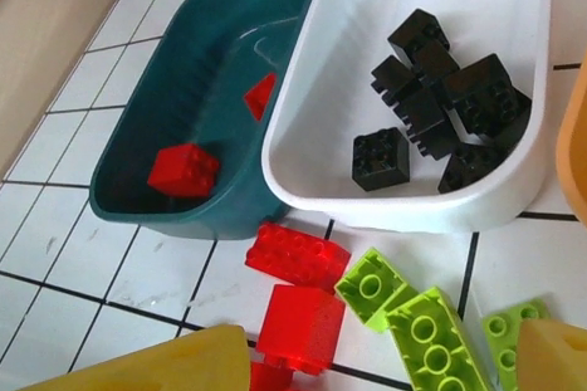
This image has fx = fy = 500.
**Which way across the photo must the lime-green brick near <502, 327> be dragged so that it reaches the teal tray near <231, 35>? Answer right or left.**
left

**Would the fingertips go beyond being level with the lime-green brick near <502, 327> if the gripper moved 8 centimetres the way it points? Write 1 for yes and 0 for no.**
0

**To end up at the teal tray near <231, 35>, does the lime-green brick near <502, 327> have to move farther from the camera or closer to it?**
farther

**On the screen, to get to the lime-green brick near <502, 327>, which vertical direction does the teal tray near <231, 35> need to take?**
down

